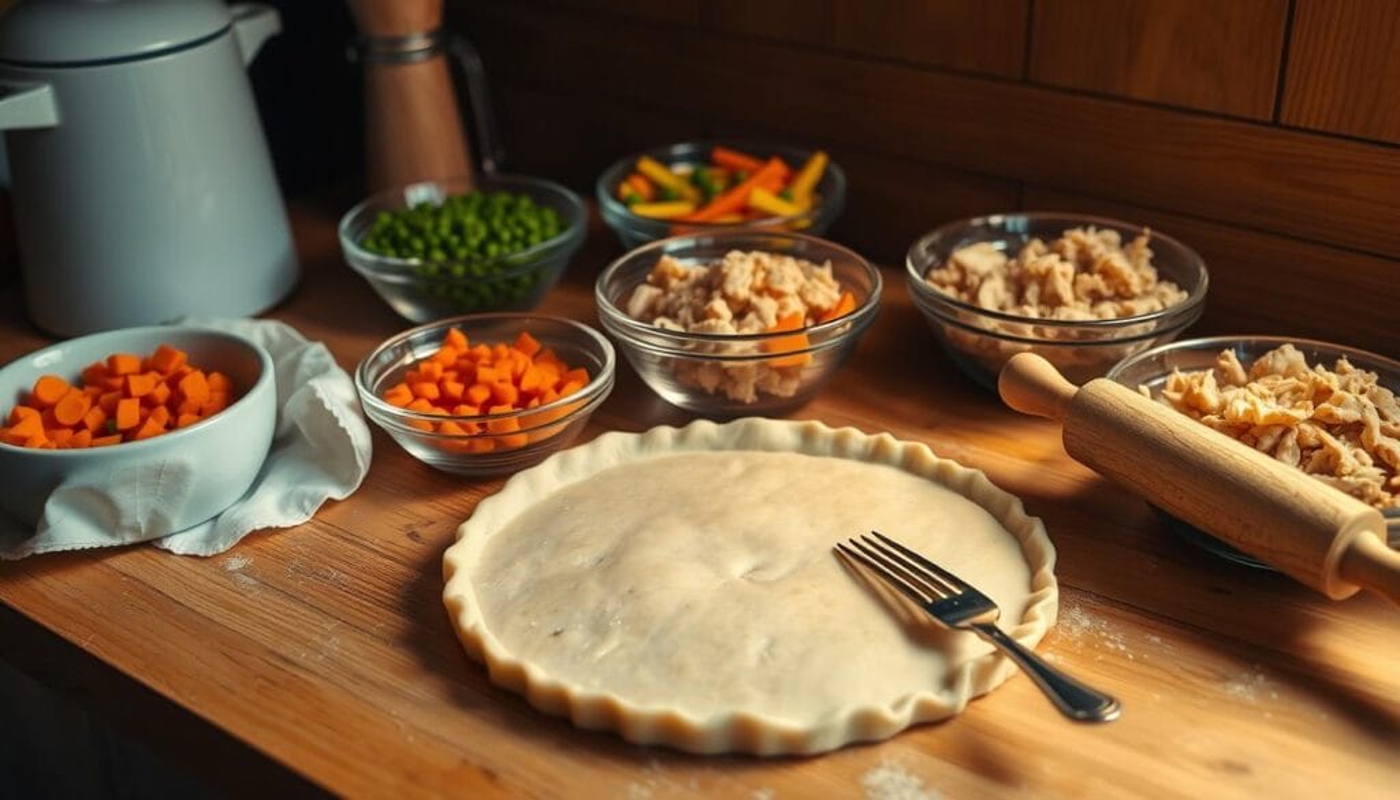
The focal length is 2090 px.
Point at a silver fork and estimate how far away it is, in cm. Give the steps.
Pixel: (974, 618)
Edges: (851, 539), (1113, 720)
Size in the image = √((1113 - 851)² + (720 - 539)²) = 318 px
Actual size ≈ 15.1 cm
Depth = focal length × actual size / size in the image = 2090 × 15.1 / 318 = 99.2 cm
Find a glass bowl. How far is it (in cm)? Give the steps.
Pixel: (1037, 334)
Edges: (913, 297), (1205, 305)
Size in the image = √((1205 - 913)² + (305 - 297)²) = 292 px
Actual size ≈ 16.4 cm
Depth = focal length × actual size / size in the image = 2090 × 16.4 / 292 = 117.4 cm
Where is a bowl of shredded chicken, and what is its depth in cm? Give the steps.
Pixel: (1052, 291)
Edges: (909, 289), (1203, 291)
Size in the image = √((1203 - 909)² + (291 - 289)²) = 294 px
Actual size ≈ 16.7 cm
Depth = focal length × actual size / size in the image = 2090 × 16.7 / 294 = 118.7 cm
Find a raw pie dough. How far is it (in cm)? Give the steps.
Pixel: (738, 587)
Edges: (445, 591), (1053, 583)
Size in the image = √((1053 - 445)² + (591 - 583)²) = 608 px
Actual size ≈ 30.1 cm
Depth = focal length × actual size / size in the image = 2090 × 30.1 / 608 = 103.5 cm
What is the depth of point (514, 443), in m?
1.136
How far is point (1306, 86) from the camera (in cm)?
115.9
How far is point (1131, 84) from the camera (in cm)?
122.4
